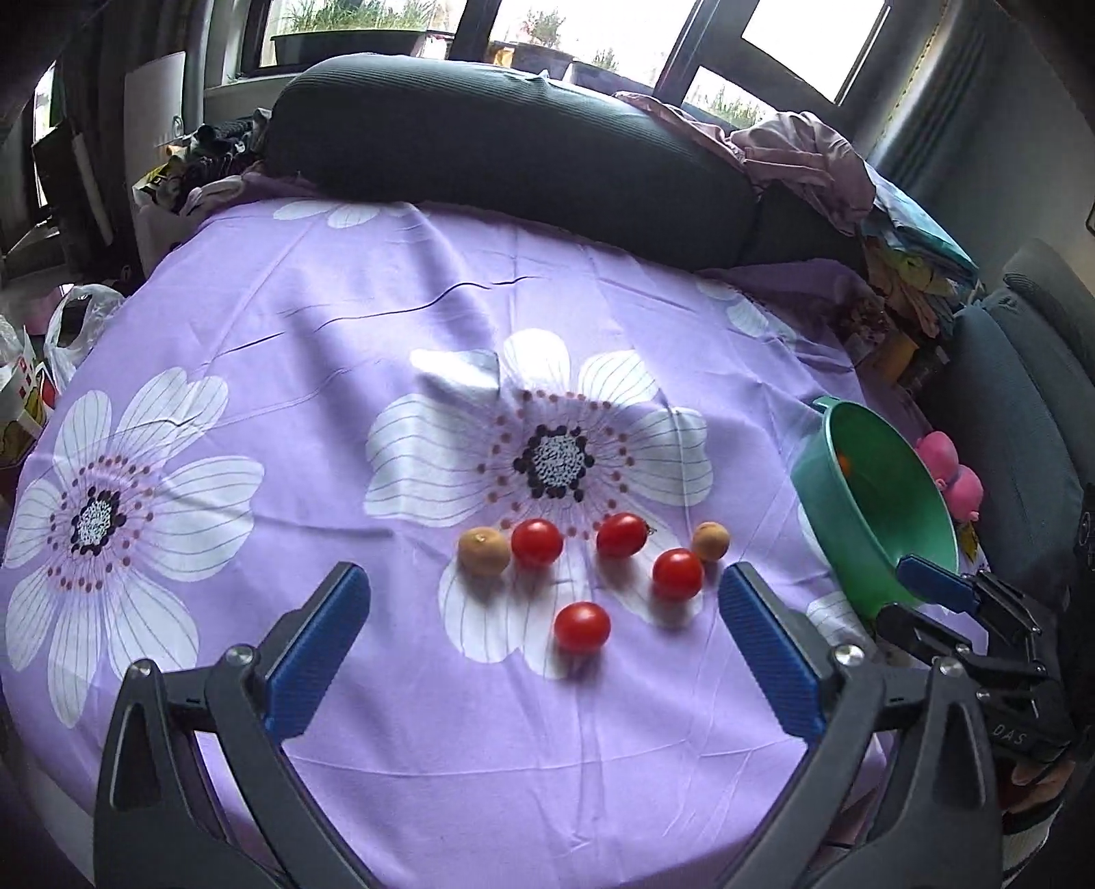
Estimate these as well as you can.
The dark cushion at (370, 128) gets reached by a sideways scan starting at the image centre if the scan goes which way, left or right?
left
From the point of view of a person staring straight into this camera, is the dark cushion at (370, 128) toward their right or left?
right
